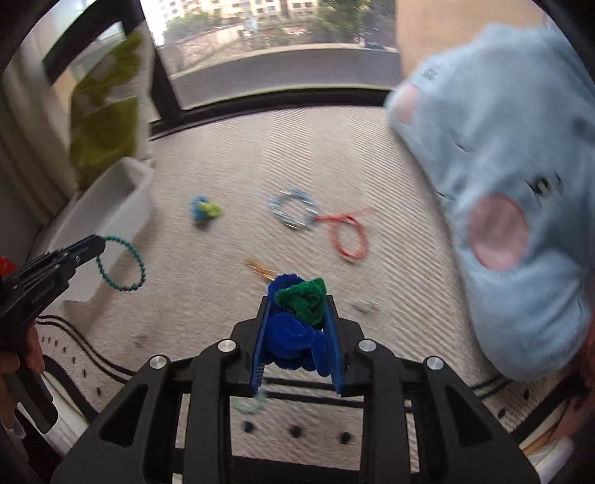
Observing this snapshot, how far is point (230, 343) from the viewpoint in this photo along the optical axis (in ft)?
0.255

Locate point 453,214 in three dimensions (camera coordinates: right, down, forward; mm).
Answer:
(181, -38, 212)

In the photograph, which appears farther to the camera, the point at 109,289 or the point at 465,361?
the point at 109,289

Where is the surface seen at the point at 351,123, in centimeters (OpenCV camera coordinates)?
(11.6, -25.1, 40.5)

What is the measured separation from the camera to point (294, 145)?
381 mm

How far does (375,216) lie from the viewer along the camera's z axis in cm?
28.1

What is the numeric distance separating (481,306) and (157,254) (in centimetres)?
40.9

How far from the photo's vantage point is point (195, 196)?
0.345 metres

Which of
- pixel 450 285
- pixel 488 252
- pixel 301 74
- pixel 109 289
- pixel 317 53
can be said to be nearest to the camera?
pixel 488 252

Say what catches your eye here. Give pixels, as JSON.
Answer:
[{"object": "white tray", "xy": [108, 220]}, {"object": "bracelet", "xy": [122, 264]}, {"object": "small silver ring", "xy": [364, 306]}]

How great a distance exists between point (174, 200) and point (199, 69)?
0.390 metres

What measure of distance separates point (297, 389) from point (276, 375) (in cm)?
2.5

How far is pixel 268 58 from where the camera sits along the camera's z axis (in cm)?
41.1

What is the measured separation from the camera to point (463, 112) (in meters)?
0.172

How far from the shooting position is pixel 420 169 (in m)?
0.318

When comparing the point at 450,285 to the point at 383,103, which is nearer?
the point at 450,285

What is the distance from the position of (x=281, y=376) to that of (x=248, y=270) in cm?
12.6

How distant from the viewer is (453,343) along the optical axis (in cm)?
18.6
